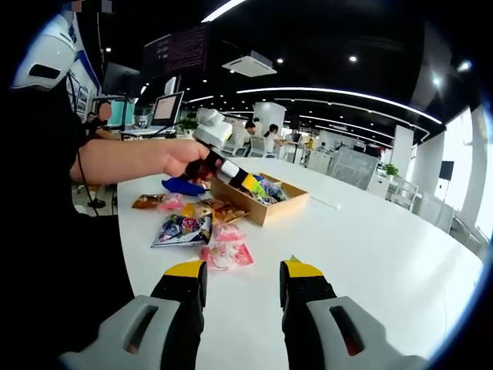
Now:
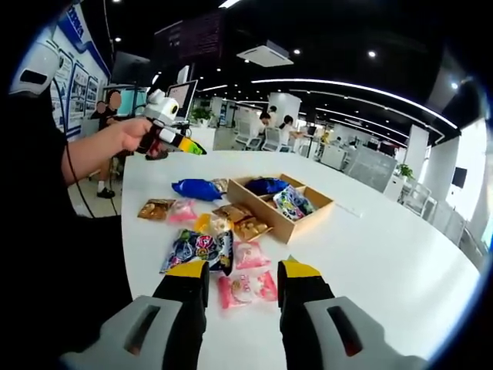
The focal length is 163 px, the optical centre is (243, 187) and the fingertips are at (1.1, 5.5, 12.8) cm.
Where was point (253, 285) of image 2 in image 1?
[229, 251]
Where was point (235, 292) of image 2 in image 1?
[213, 256]
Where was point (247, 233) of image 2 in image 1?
[226, 217]
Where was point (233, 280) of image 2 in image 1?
[211, 247]
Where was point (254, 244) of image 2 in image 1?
[232, 225]
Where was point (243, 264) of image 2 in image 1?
[221, 237]
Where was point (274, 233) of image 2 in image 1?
[250, 217]
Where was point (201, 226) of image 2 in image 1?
[187, 212]
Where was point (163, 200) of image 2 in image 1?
[154, 195]
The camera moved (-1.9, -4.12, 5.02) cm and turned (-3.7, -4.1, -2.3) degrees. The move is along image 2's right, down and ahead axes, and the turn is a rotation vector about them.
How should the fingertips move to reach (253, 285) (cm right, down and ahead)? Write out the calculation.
Match in image 1: (229, 251)
Lens distortion: too large to triangulate
Depth ≈ 16.2 cm
Right of the camera ≈ 1.2 cm
Down from the camera ≈ 11.2 cm
From the fingertips = (right, down, depth) - fingertips = (1.2, 11.2, 16.2) - (1.1, 5.5, 12.8) = (0.1, 5.7, 3.4) cm
If I closed now, would that point be between the fingertips? no
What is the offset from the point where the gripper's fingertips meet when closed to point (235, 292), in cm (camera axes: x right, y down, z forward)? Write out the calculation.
Match in image 1: (213, 256)
Lens distortion: too large to triangulate
Depth ≈ 15.5 cm
Right of the camera ≈ -0.9 cm
Down from the camera ≈ 11.7 cm
From the fingertips = (right, down, depth) - fingertips = (-0.9, 11.7, 15.5) - (1.1, 5.5, 12.8) = (-2.0, 6.2, 2.7) cm
If I closed now, would that point be between the fingertips? no
